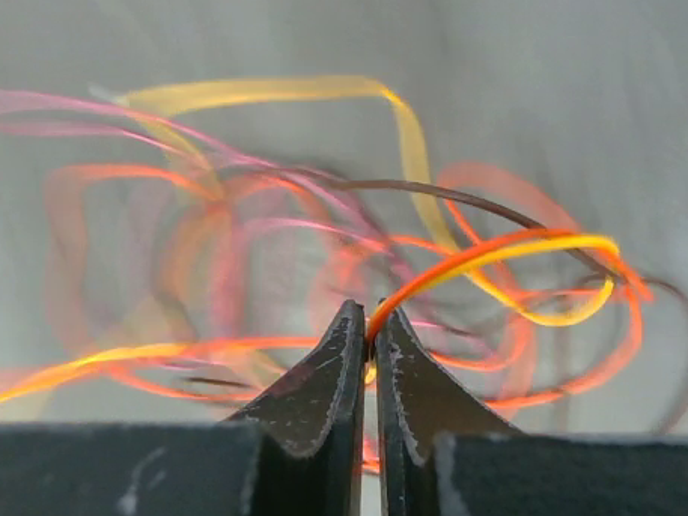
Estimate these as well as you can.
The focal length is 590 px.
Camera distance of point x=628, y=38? The camera is separated from point x=628, y=38 by 0.161 m.
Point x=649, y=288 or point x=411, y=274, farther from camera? Measured from the camera, the farther of point x=649, y=288 and point x=411, y=274 is point x=411, y=274.
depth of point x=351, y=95 The z-distance from the camera to point x=351, y=95 is 0.196 m.
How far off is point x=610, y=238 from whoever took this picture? The camera sees point x=610, y=238 at a depth of 0.177 m.
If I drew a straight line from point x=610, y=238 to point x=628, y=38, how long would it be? Point x=610, y=238 and point x=628, y=38 sit about 0.060 m from each other.
